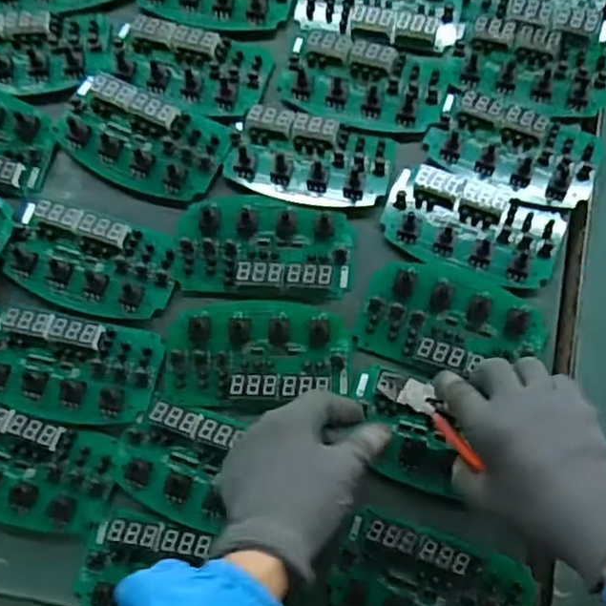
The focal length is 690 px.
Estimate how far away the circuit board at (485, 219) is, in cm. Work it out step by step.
Edges: (387, 199), (557, 255)
Real span ~ 14.7 cm
Span in the image = sqrt((557 - 387)**2 + (255 - 199)**2) = 179 px
Depth = focal length * real span / span in the image = 690 * 14.7 / 179 = 56.7 cm
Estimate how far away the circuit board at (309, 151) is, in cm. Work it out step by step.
Edges: (232, 141), (392, 181)
Real span ~ 14.0 cm
Span in the image = sqrt((392 - 232)**2 + (181 - 141)**2) = 165 px
Depth = focal length * real span / span in the image = 690 * 14.0 / 165 = 58.5 cm
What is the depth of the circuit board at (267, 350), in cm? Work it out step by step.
Edges: (164, 357), (349, 356)
Real span ~ 14.6 cm
Span in the image = sqrt((349 - 164)**2 + (357 - 356)**2) = 185 px
Depth = focal length * real span / span in the image = 690 * 14.6 / 185 = 54.5 cm
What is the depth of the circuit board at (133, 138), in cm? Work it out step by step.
Edges: (66, 110), (217, 176)
Real span ~ 14.0 cm
Span in the image = sqrt((217 - 66)**2 + (176 - 110)**2) = 165 px
Depth = focal length * real span / span in the image = 690 * 14.0 / 165 = 58.5 cm
